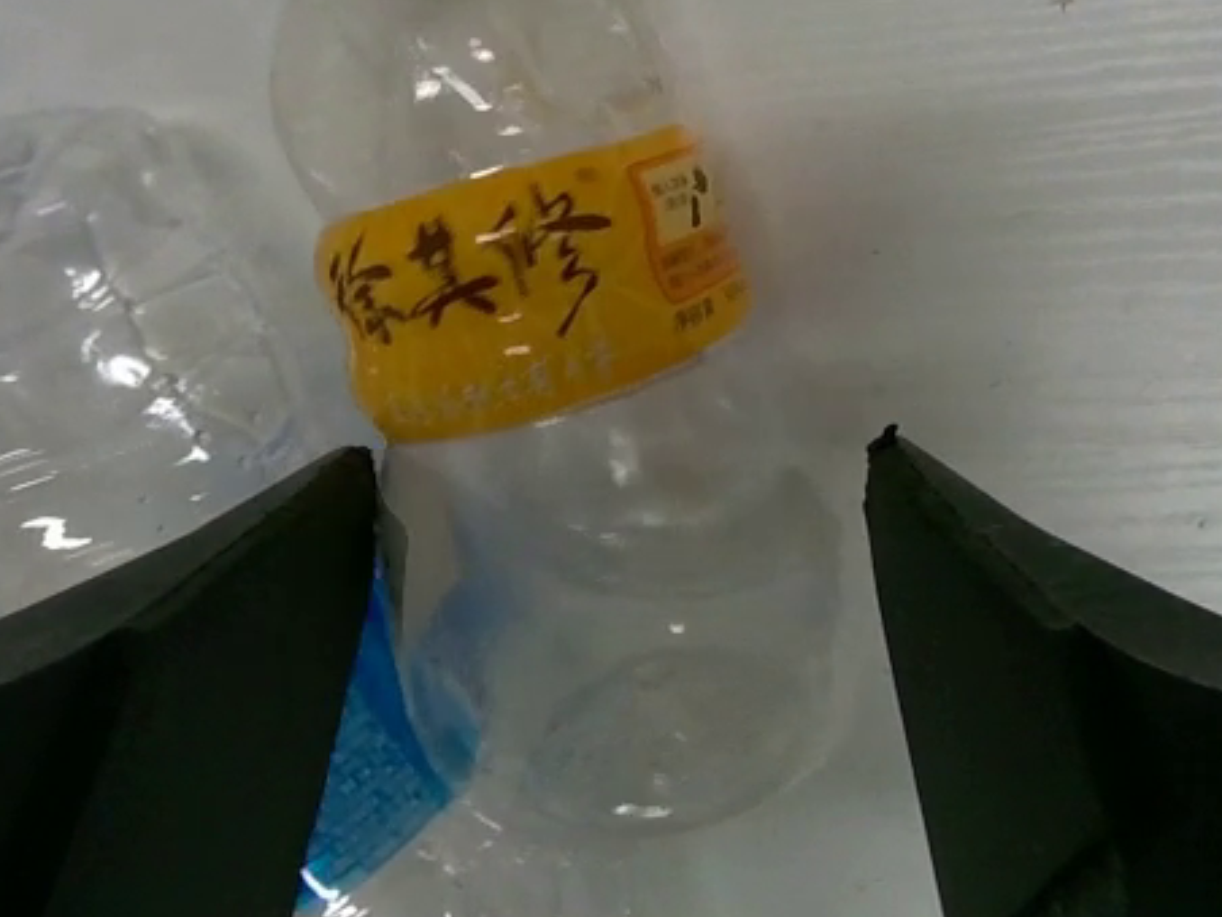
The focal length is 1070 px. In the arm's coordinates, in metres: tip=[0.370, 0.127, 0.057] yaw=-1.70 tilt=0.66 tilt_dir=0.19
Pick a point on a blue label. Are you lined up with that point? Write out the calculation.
Blue label: pixel (371, 780)
Spot straight below the gripper: (677, 392)
Error right in the picture: about -0.039 m
Error up in the picture: about -0.051 m
Picture right, in the arm's axes = (cos(yaw), sin(yaw)) = (cos(-1.70), sin(-1.70)) = (-0.129, -0.992)
Picture up, in the arm's axes = (-sin(yaw), cos(yaw)) = (0.992, -0.129)
Move = error right * picture right + error up * picture up = -0.039 * (-0.129, -0.992) + (-0.051) * (0.992, -0.129) = (-0.046, 0.045) m
Goal = tip + move = (0.370, 0.127) + (-0.046, 0.045) = (0.324, 0.172) m
Length of the move = sqrt((-0.046)^2 + 0.045^2) = 0.064 m
Lined up (within 0.02 m)? 0.064 >= 0.02, so no
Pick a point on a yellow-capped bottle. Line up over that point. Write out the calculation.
Yellow-capped bottle: pixel (520, 293)
Spot straight below the gripper: (677, 392)
Error right in the picture: about -0.005 m
Error up in the picture: about 0.029 m
Picture right, in the arm's axes = (cos(yaw), sin(yaw)) = (cos(-1.70), sin(-1.70)) = (-0.129, -0.992)
Picture up, in the arm's axes = (-sin(yaw), cos(yaw)) = (0.992, -0.129)
Move = error right * picture right + error up * picture up = -0.005 * (-0.129, -0.992) + 0.029 * (0.992, -0.129) = (0.029, 0.001) m
Goal = tip + move = (0.370, 0.127) + (0.029, 0.001) = (0.399, 0.128) m
Length of the move = sqrt(0.029^2 + 0.001^2) = 0.029 m
Lined up to begin with (within 0.02 m)? 0.029 >= 0.02, so no
